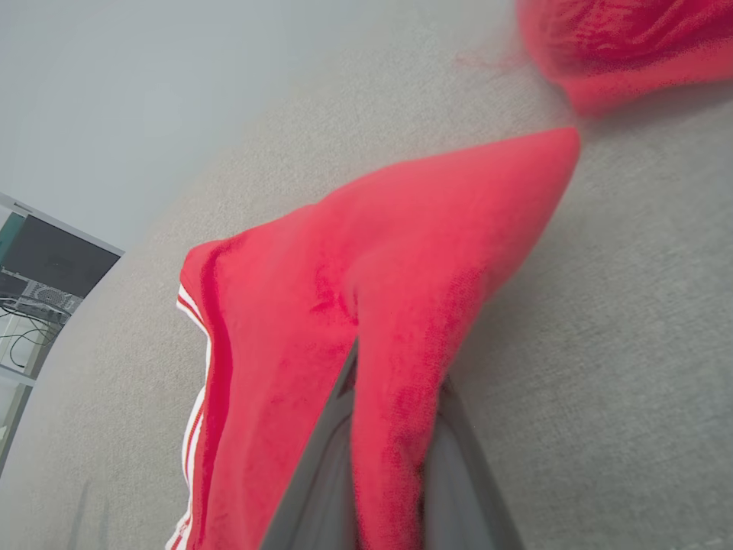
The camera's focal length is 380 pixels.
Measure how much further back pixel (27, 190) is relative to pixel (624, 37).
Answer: Roughly 638 millimeters
